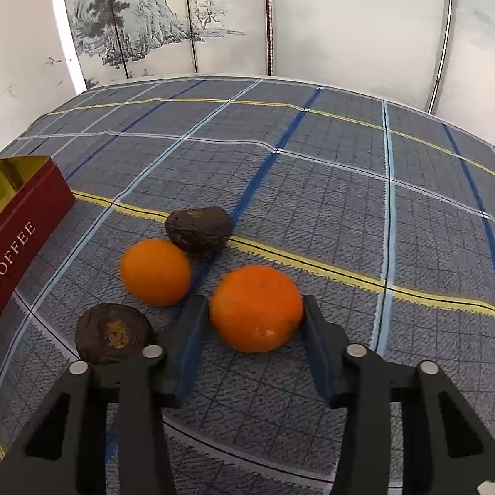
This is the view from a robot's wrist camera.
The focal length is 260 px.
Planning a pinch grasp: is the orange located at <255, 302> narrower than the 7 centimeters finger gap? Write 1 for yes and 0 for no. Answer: 1
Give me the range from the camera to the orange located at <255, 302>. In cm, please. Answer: 9.8
